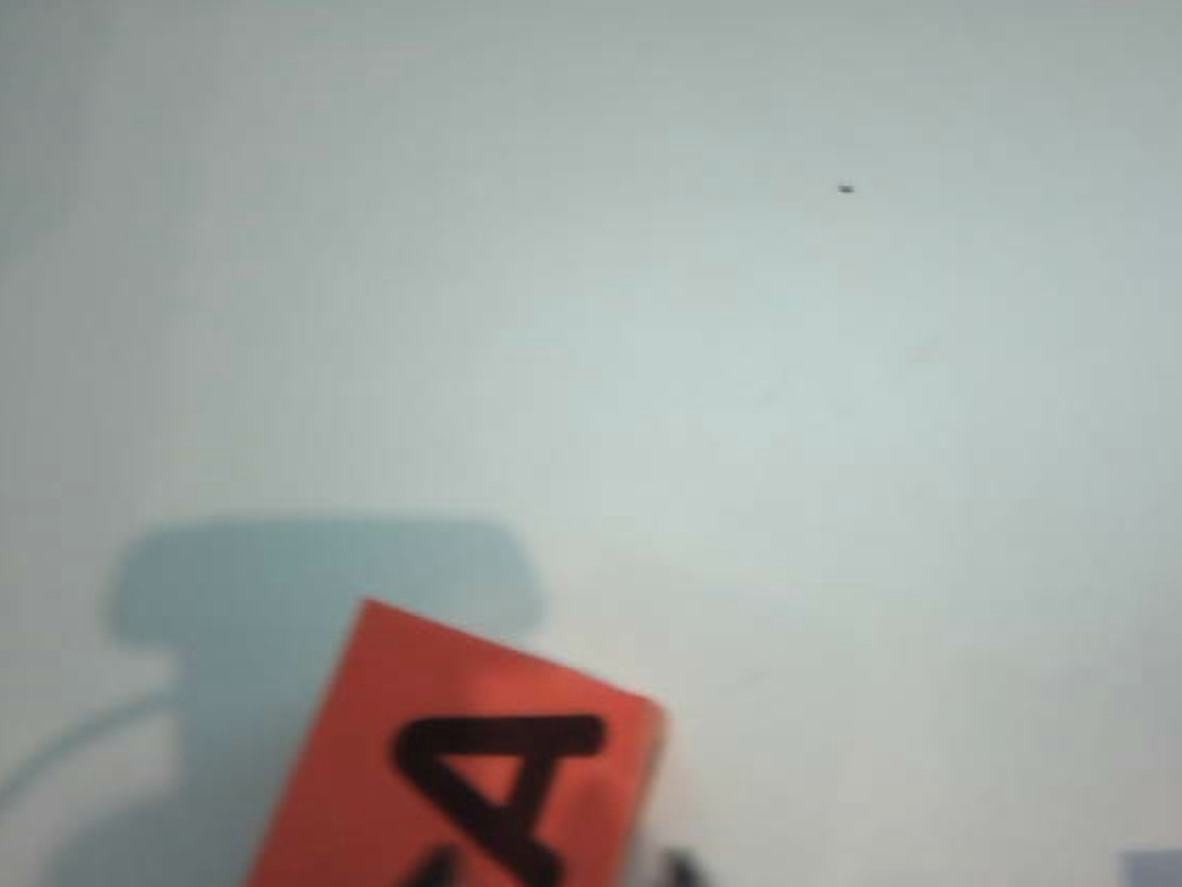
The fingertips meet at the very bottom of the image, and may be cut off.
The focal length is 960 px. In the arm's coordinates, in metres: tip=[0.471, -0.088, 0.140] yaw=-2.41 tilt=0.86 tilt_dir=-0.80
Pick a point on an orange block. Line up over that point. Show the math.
Orange block: at (448, 816)
Spot straight below the gripper: (599, 877)
Gap right in the picture ≈ -0.022 m
Gap up in the picture ≈ 0.008 m
Picture right, in the arm's axes = (cos(yaw), sin(yaw)) = (cos(-2.41), sin(-2.41)) = (-0.744, -0.668)
Picture up, in the arm's axes = (-sin(yaw), cos(yaw)) = (0.668, -0.744)
Move = gap right × picture right + gap up × picture up = -0.022 × (-0.744, -0.668) + 0.008 × (0.668, -0.744) = (0.022, 0.009) m
Target = tip + move = (0.471, -0.088) + (0.022, 0.009) = (0.493, -0.079) m
Distance to move = √(0.022² + 0.009²) = 0.024 m
Lined up already (within 0.02 m)? 0.024 ≥ 0.02, so no
